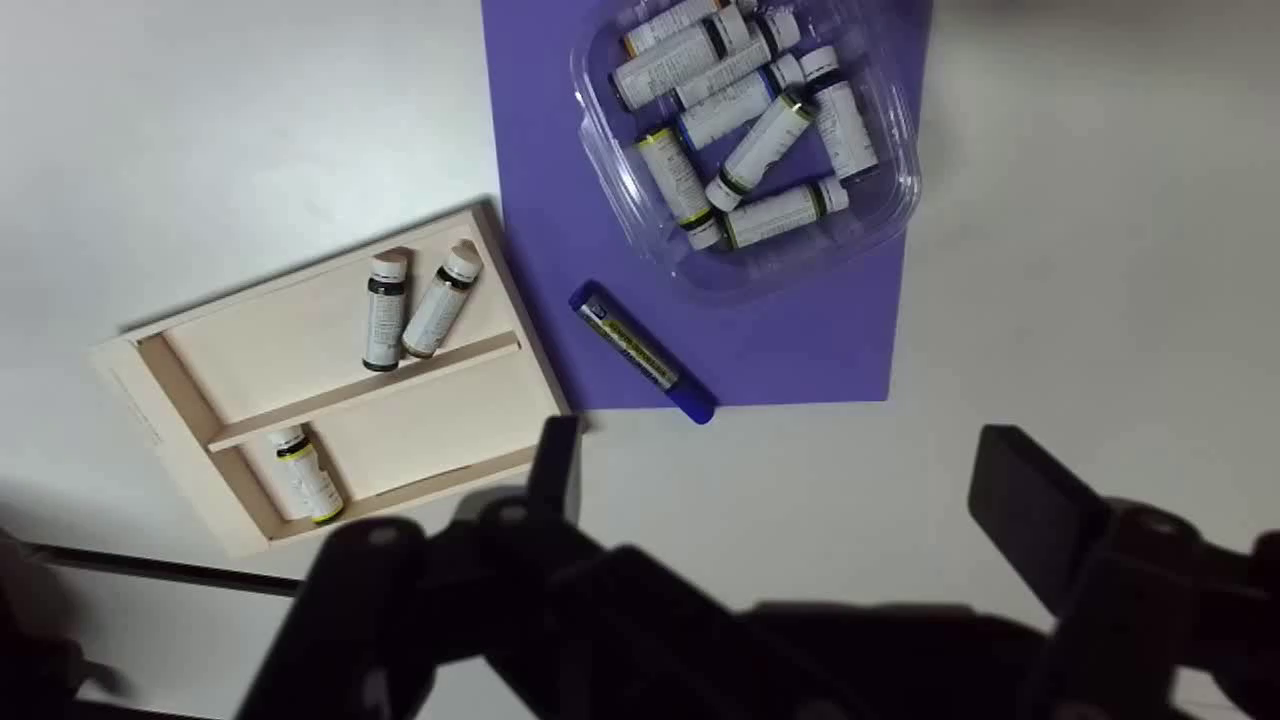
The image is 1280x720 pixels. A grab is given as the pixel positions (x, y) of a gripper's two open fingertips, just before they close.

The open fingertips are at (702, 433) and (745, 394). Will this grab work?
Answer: No

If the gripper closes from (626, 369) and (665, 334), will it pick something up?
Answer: Yes

